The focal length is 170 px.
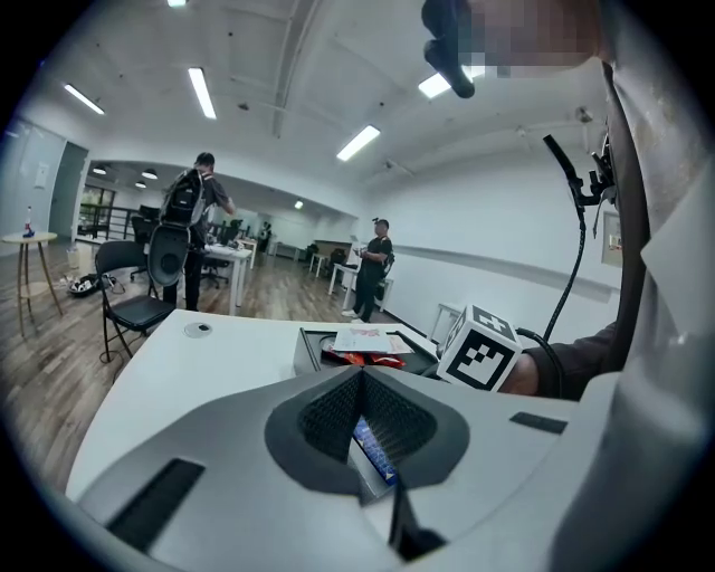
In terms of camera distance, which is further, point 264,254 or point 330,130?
point 264,254

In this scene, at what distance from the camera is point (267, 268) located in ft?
14.897

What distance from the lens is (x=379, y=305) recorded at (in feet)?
12.253

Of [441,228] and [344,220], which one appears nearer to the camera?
[441,228]

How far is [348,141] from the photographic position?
2.872 meters

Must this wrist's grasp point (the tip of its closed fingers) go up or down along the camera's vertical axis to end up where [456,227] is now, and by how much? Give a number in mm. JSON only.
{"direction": "up", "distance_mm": 905}

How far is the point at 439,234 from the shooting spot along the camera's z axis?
2565 mm

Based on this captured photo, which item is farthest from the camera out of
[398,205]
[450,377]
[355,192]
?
[355,192]

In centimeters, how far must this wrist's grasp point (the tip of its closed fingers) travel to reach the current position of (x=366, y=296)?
251.6

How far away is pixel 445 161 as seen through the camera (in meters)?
2.420

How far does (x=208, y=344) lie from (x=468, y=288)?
261.9 centimetres

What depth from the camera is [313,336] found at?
28.9cm

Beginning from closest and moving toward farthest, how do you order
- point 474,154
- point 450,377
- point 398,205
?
point 450,377, point 474,154, point 398,205

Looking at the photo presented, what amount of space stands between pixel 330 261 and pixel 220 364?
16.003 ft

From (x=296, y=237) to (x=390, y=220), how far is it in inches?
140.86

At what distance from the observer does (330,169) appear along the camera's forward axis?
3796 mm

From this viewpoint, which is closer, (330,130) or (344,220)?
(330,130)

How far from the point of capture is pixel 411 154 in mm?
2725

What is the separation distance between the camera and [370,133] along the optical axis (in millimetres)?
1960

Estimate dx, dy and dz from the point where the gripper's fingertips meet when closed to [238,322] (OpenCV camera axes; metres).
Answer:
(-0.319, 0.047, 0.262)

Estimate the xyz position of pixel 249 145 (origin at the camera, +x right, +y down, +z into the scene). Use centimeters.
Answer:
(-246.9, -306.5, 275.1)

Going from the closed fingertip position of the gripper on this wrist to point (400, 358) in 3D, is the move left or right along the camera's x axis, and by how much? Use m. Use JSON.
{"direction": "right", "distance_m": 0.065}

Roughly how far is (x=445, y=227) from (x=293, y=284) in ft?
10.972

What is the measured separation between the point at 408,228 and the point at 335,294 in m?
2.219

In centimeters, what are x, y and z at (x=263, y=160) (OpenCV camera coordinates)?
(-219.2, -276.8, 301.1)

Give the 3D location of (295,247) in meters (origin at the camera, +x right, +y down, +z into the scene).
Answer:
(-2.290, -1.256, 5.684)
